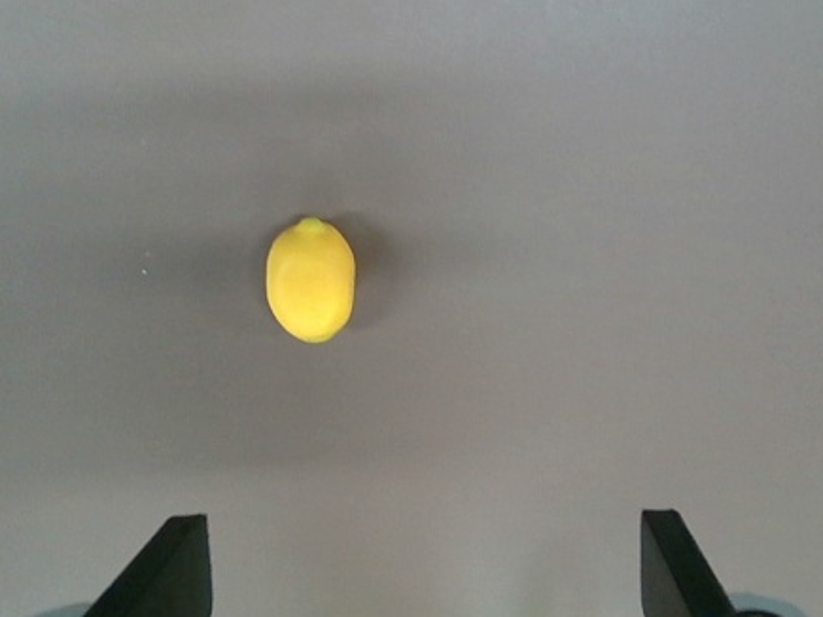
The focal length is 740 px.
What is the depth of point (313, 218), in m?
0.543
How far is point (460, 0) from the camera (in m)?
0.498
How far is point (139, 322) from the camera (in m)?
0.565
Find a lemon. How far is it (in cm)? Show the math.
Position in the image: (313, 281)
Edges: (311, 218), (311, 343)
Size in the image = 343 − 218 = 125 px
True size ≈ 9.0 cm
Distance from the camera = focal length × true size / size in the image = 740 × 9.0 / 125 = 53.3 cm
